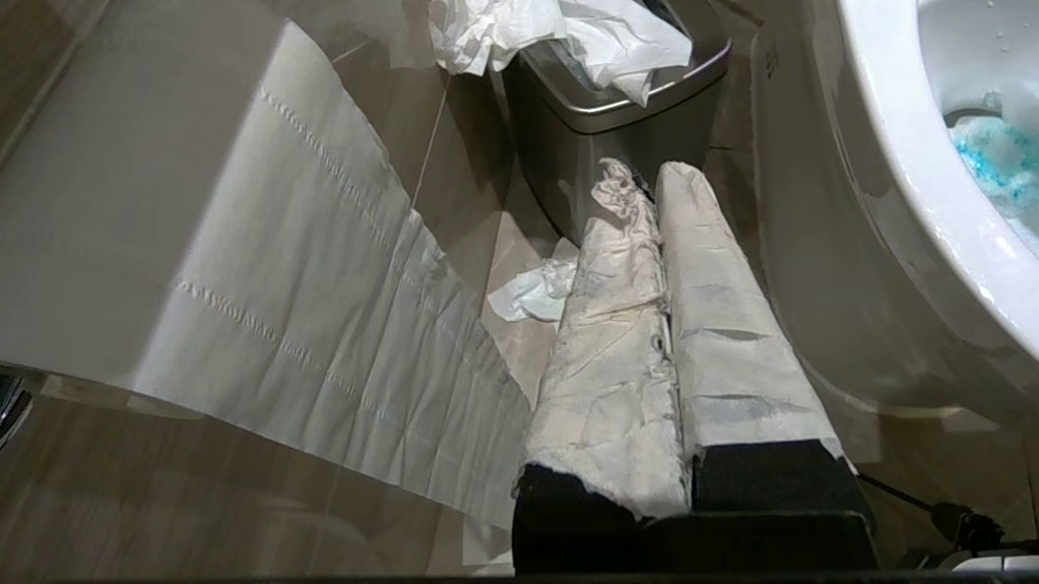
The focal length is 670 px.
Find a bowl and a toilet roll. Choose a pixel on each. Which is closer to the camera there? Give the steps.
Bowl: at (893, 156), depth: about 35.8 cm
Toilet roll: at (142, 188), depth: about 13.2 cm
Comparison: 13.2 < 35.8
Answer: toilet roll
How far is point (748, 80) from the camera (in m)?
0.907
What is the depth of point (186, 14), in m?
0.147
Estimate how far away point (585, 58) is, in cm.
54.1
